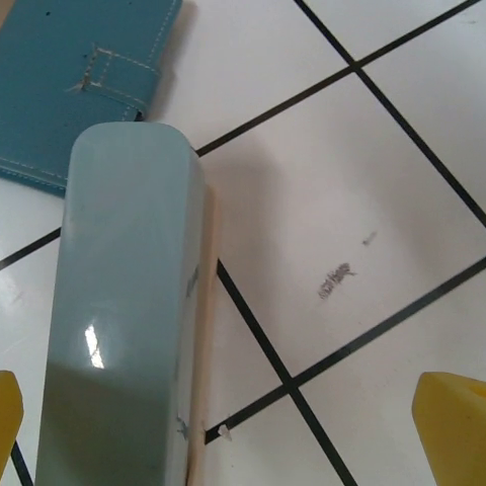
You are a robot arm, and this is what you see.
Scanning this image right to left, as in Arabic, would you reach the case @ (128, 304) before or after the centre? After.
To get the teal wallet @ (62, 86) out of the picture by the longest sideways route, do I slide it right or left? Right.
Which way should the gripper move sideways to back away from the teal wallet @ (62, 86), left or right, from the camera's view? Right.
